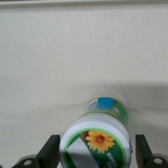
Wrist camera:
> How far is it from the fingertips to the green gum at x=95, y=153? Tell me briefly.
The separation between the fingertips and the green gum at x=95, y=153 measures 0.025 m.
